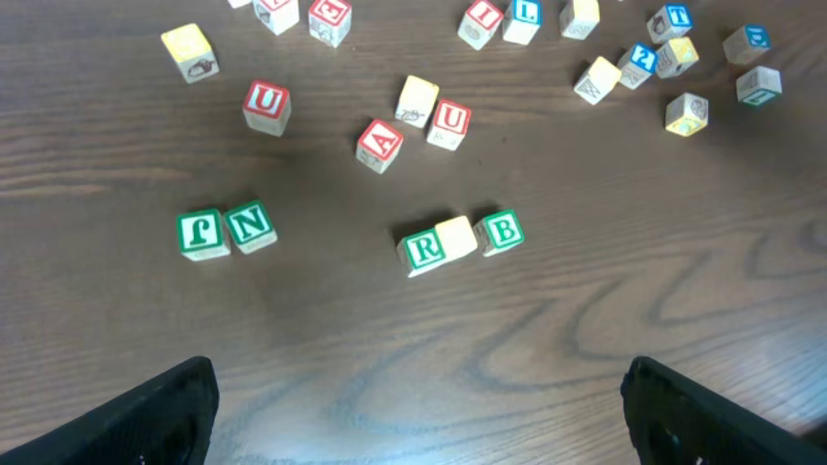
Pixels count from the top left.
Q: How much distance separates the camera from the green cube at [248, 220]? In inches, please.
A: 12.5 in
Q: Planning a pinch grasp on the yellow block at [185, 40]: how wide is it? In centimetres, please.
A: 2.9 cm
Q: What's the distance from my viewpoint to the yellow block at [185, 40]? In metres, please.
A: 0.344 m
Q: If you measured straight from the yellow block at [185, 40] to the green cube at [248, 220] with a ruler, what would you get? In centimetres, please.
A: 16.4 cm
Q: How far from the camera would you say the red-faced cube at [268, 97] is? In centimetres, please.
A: 34.6 cm
